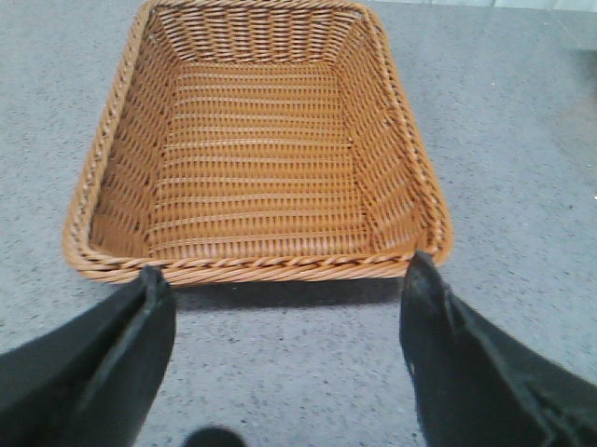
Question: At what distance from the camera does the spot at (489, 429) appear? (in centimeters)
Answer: 7.6

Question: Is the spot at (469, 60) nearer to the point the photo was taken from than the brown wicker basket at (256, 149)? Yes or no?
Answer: No.

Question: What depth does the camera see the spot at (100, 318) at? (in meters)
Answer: 0.082

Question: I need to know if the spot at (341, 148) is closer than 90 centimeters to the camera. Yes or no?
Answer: Yes.

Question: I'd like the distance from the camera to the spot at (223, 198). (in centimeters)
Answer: 37.0

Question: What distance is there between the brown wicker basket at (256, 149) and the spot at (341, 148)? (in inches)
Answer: 3.1

